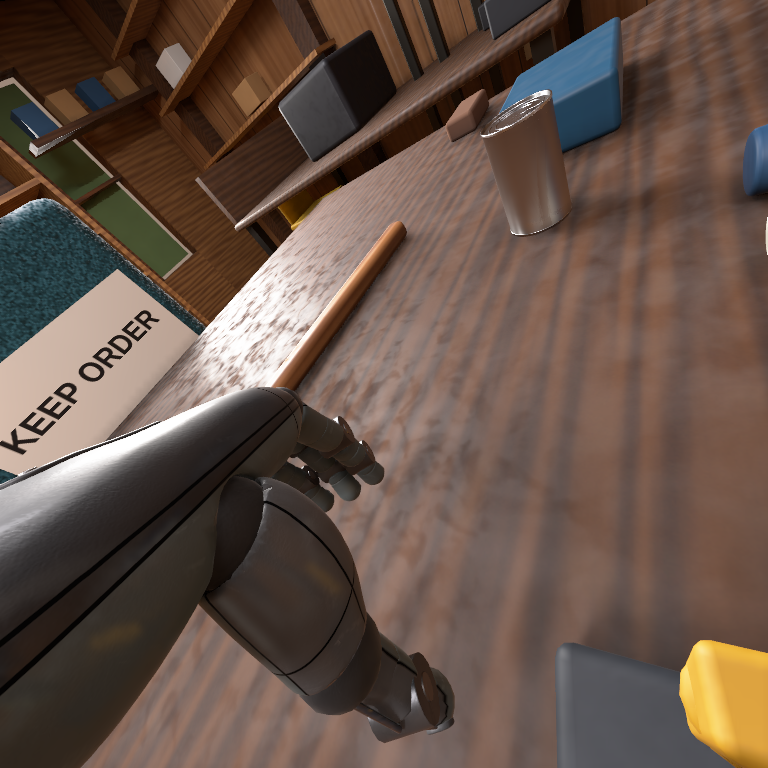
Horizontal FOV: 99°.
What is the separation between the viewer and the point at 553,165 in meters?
0.375

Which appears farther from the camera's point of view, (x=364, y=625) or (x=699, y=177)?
(x=699, y=177)

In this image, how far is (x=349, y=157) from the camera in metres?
1.707

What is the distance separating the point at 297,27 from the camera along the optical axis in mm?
2336

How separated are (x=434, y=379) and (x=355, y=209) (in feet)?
2.948

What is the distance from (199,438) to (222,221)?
4874 mm

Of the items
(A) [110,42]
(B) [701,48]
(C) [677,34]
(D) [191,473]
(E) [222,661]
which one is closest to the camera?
(D) [191,473]

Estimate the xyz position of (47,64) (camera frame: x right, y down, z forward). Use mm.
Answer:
(-2984, -2834, 2894)

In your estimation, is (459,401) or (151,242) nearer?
(459,401)

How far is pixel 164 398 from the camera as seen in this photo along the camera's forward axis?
33.34 inches

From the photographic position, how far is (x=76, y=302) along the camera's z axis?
81.9 cm

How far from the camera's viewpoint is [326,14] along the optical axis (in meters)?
2.328

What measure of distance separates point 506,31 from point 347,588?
6.241ft

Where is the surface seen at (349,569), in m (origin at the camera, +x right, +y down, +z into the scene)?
(-0.010, 0.052, 0.092)

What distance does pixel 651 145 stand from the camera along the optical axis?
16.38 inches

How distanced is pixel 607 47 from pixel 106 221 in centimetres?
435.7

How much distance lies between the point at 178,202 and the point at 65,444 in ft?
12.905

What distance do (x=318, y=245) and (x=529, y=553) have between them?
100.5 cm

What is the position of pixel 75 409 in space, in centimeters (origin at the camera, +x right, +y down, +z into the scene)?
(-76.7, 6.3, 81.1)

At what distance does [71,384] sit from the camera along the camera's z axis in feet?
2.648

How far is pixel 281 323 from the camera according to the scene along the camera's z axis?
73.4cm

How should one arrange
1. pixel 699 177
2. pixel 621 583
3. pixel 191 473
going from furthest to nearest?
pixel 699 177 → pixel 621 583 → pixel 191 473

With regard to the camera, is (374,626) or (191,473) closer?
(191,473)
